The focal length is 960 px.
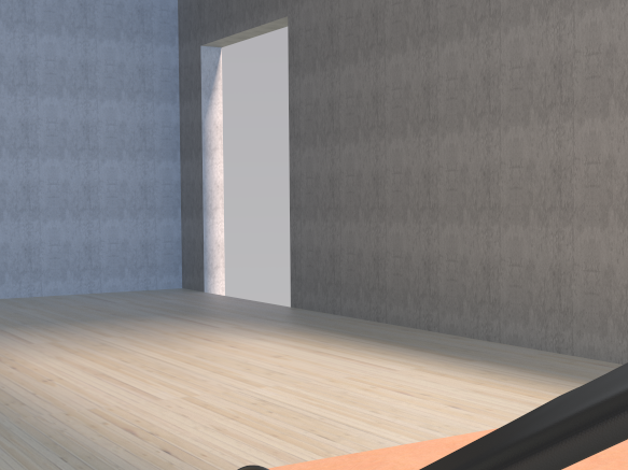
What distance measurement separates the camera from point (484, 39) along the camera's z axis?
5.03 meters

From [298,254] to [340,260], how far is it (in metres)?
0.53

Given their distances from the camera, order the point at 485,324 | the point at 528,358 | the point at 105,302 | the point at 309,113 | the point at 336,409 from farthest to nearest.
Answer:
the point at 105,302 → the point at 309,113 → the point at 485,324 → the point at 528,358 → the point at 336,409

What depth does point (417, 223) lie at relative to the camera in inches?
218

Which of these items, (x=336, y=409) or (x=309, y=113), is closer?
(x=336, y=409)

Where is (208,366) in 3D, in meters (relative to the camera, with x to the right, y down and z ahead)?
(-0.48, 0.60, 4.34)

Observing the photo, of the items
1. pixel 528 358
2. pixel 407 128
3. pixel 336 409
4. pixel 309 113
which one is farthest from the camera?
pixel 309 113

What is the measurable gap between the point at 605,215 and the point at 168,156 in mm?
4768

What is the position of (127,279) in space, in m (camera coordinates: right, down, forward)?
(-1.59, 0.38, 8.14)

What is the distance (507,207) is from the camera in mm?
4902

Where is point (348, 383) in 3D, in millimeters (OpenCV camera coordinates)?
(141, 609, 3899)

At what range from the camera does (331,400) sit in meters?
3.56

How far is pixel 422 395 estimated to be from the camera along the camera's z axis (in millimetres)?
3648

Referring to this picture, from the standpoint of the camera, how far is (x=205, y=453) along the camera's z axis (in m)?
2.82

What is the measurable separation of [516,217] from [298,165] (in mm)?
2174

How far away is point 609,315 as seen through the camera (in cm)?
436

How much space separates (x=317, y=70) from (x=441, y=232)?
1676 millimetres

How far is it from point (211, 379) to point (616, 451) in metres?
1.80

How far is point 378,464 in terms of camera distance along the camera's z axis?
2.68 m

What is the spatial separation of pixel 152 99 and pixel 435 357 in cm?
454

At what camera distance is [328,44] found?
20.7 ft

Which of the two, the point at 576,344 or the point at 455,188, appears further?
the point at 455,188

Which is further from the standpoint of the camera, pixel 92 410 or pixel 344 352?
pixel 344 352
